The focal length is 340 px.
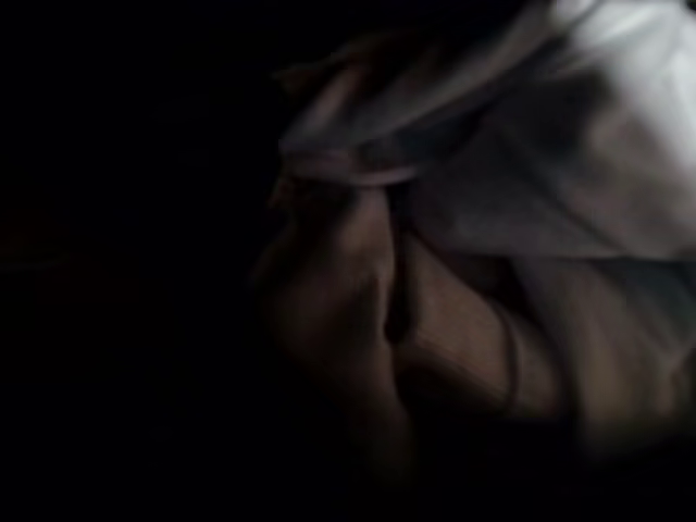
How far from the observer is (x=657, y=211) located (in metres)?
0.09

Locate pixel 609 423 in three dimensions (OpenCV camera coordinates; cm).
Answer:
(7.5, 4.0, 9.3)

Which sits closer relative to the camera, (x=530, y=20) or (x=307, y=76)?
(x=530, y=20)

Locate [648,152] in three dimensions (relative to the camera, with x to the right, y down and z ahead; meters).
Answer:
(0.077, -0.031, 0.083)

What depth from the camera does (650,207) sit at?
8.5cm

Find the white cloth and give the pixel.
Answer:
(566, 163)

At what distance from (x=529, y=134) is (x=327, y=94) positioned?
0.05 meters

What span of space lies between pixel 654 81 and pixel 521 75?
0.03 metres

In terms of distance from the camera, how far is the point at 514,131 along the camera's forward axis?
88 mm

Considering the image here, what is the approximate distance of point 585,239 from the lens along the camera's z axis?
87 millimetres

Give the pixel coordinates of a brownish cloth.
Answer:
(359, 305)

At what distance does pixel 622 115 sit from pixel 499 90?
0.03m

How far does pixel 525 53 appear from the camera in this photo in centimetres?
8.3

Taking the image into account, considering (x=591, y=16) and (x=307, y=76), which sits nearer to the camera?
(x=591, y=16)

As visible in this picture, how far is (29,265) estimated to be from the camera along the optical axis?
4.28 inches

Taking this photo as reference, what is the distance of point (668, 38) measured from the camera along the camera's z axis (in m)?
0.08

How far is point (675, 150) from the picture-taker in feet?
0.28
